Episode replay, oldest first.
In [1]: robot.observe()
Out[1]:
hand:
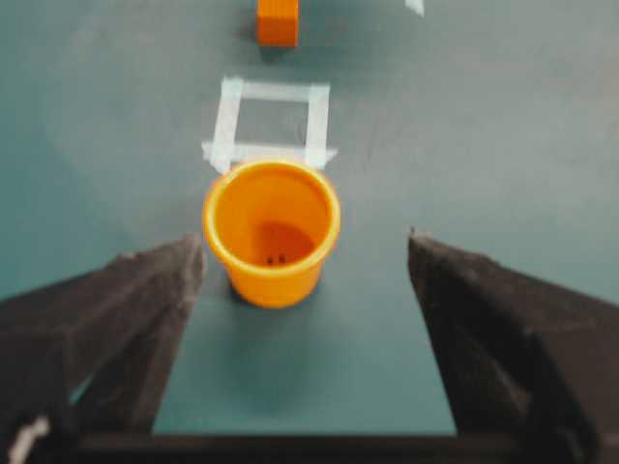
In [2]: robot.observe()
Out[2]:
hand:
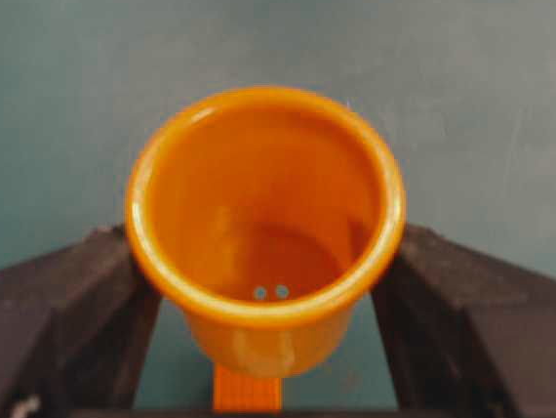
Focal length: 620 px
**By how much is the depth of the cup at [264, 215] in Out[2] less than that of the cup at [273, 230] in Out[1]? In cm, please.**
15.7 cm

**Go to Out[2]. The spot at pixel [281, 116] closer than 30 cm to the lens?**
yes

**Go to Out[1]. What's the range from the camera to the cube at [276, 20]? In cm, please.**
38.0 cm

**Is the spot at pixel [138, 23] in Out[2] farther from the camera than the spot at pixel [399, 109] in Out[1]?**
no

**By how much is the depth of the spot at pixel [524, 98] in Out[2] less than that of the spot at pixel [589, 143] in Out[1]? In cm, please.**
7.6 cm

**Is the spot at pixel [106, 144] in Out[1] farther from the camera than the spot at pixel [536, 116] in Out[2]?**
yes

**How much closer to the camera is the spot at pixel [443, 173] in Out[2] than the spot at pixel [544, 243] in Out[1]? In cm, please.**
5.2 cm

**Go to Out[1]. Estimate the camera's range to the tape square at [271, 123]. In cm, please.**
36.6 cm

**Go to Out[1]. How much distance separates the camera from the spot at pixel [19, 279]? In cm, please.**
30.6 cm

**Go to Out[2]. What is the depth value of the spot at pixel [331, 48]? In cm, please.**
31.0 cm

